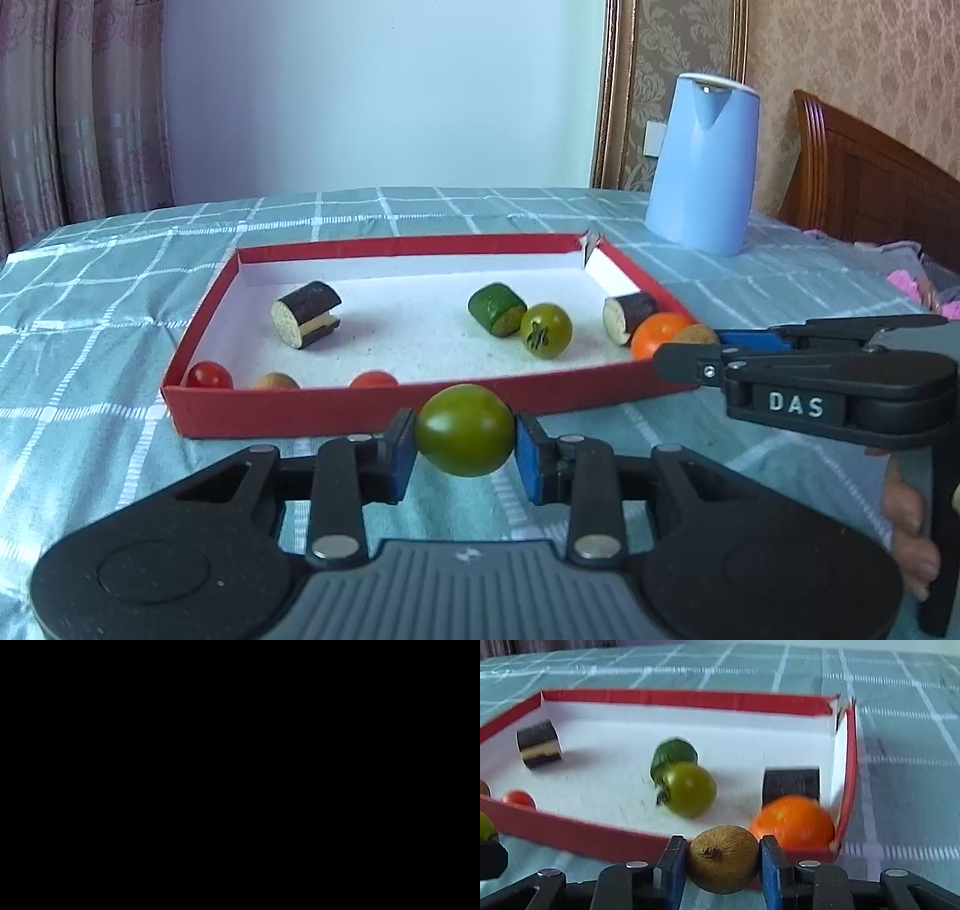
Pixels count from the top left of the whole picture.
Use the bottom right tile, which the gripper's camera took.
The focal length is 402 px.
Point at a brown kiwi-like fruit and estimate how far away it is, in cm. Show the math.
Pixel: (722, 858)
Edge pixels: (723, 825), (723, 894)
Size in pixels = 894 - 825 = 69 px
Physical size ≈ 2.3 cm
Distance = focal length * physical size / size in pixels = 402 * 2.3 / 69 = 13.4 cm
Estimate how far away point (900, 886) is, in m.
0.081
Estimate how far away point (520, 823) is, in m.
0.229
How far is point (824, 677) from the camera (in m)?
0.493
